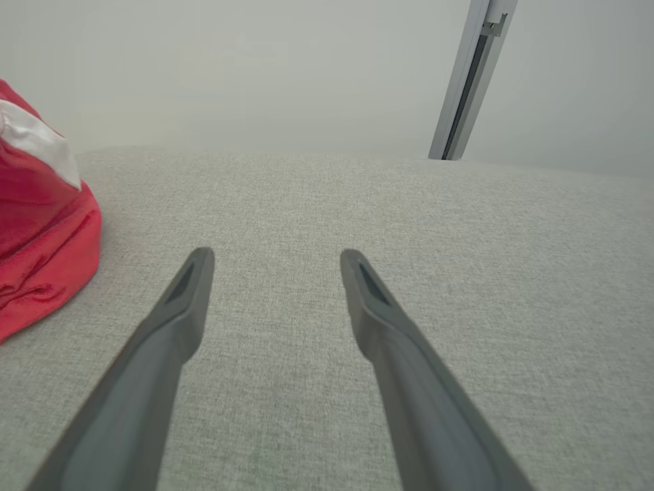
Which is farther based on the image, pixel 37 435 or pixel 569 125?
pixel 569 125

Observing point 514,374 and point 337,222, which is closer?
point 514,374

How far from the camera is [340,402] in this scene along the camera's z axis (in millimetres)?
163

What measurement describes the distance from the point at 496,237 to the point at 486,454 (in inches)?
9.72

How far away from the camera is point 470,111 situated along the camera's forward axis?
2.169ft

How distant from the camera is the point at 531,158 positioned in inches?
27.80

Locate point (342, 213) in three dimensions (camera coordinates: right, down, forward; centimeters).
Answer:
(1.3, -2.8, 28.8)

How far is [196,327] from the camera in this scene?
0.08 metres

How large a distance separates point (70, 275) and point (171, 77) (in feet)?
1.81

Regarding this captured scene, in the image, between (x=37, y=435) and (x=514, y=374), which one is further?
(x=514, y=374)

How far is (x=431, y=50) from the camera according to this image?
58.3 cm

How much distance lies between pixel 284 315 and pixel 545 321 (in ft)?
0.50

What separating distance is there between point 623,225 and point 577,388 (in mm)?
189

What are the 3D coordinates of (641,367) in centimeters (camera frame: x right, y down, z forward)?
(16.8, 6.5, 19.1)

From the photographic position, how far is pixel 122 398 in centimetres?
5.9

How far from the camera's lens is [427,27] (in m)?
0.56

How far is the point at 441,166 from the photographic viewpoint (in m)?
0.39

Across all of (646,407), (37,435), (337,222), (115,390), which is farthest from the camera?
(337,222)

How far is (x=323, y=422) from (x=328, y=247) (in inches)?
4.82

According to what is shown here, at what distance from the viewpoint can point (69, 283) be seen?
0.19 meters

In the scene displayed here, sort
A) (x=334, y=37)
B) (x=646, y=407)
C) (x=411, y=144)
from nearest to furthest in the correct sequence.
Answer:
(x=646, y=407) → (x=334, y=37) → (x=411, y=144)

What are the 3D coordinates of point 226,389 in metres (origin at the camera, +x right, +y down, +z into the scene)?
(-0.049, 0.071, 0.161)

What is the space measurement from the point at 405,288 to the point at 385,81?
511mm
